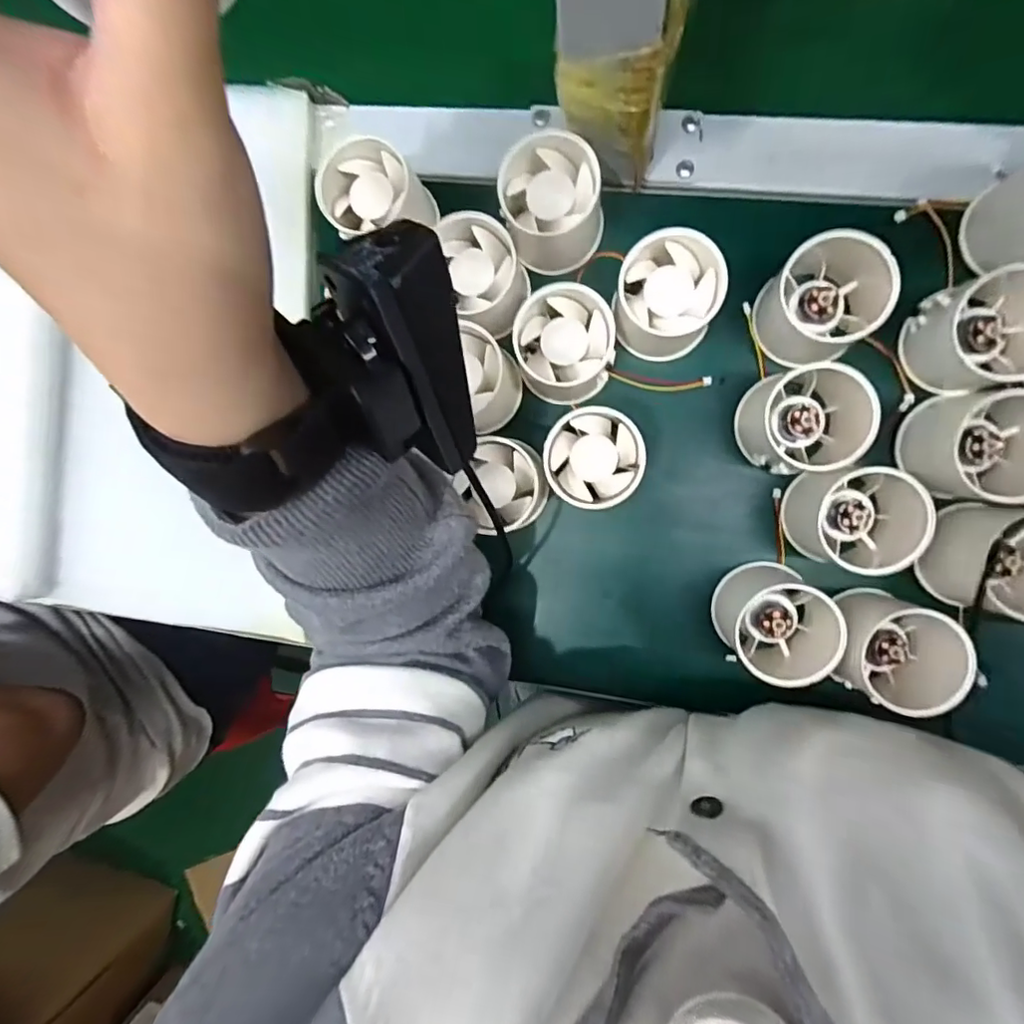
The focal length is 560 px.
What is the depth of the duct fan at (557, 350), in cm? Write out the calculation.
Opposite edges: (563, 282), (563, 405)
Physical size: about 6.8 cm
Size in pixels = 405 - 282 = 123 px
Distance = focal length * physical size / size in pixels = 560 * 6.8 / 123 = 31.0 cm
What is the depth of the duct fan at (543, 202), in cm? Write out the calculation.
Opposite edges: (550, 128), (550, 276)
Physical size: about 8.0 cm
Size in pixels = 276 - 128 = 148 px
Distance = focal length * physical size / size in pixels = 560 * 8.0 / 148 = 30.3 cm
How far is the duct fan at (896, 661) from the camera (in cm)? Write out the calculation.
Opposite edges: (833, 674), (979, 674)
Physical size: about 7.5 cm
Size in pixels = 979 - 833 = 146 px
Distance = focal length * physical size / size in pixels = 560 * 7.5 / 146 = 28.8 cm
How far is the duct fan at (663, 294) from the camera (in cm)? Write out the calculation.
Opposite edges: (670, 228), (670, 361)
Physical size: about 7.1 cm
Size in pixels = 361 - 228 = 133 px
Distance = focal length * physical size / size in pixels = 560 * 7.1 / 133 = 29.9 cm
